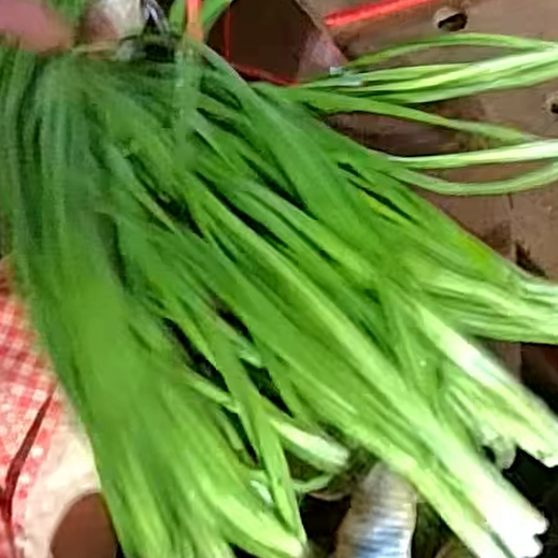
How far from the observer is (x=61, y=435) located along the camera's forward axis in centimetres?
36.4

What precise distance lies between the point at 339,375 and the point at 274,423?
0.03 m

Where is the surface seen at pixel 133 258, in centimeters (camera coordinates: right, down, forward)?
(-5.5, -0.9, 31.2)

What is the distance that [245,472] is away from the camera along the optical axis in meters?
0.31

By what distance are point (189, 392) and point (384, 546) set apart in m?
0.09

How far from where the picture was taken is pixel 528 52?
37.3cm

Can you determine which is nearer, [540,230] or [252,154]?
[252,154]

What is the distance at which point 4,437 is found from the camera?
37.3 centimetres

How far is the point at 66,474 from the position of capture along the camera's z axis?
0.37 meters

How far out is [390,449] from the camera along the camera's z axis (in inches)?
11.89

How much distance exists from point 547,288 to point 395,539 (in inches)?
4.75

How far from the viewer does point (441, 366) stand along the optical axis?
0.31 metres

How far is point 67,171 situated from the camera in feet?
1.08

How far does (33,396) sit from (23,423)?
0.01 m

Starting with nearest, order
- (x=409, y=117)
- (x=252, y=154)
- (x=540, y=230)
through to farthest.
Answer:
(x=252, y=154), (x=409, y=117), (x=540, y=230)

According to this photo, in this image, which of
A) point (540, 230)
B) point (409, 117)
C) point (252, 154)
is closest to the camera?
point (252, 154)

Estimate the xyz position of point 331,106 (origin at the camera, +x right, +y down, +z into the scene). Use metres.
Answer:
(0.026, -0.083, 0.367)

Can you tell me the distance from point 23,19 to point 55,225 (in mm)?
102

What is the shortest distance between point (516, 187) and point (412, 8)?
0.724 feet

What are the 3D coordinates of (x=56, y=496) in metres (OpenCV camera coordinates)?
(-0.096, 0.093, 0.370)

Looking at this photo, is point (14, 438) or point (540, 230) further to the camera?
point (540, 230)

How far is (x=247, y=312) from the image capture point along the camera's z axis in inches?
12.17
